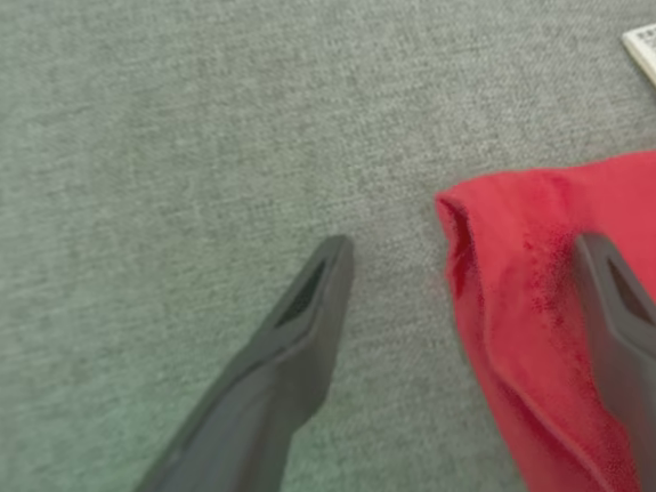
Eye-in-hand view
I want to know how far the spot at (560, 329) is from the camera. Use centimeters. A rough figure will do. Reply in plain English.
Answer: The spot at (560, 329) sits 9 centimeters from the camera.
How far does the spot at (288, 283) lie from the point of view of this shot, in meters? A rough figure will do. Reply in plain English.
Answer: The spot at (288, 283) appears at a camera distance of 0.10 meters.
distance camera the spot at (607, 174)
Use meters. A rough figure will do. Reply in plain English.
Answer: From the viewpoint of this photo, the spot at (607, 174) is 0.10 meters away.
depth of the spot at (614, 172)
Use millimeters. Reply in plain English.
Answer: Relative to the camera, the spot at (614, 172) sits at a depth of 98 millimeters.
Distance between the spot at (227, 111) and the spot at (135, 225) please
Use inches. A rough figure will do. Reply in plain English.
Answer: Straight-line distance, the spot at (227, 111) to the spot at (135, 225): 1 inch.
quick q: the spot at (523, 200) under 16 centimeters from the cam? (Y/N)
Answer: Y.
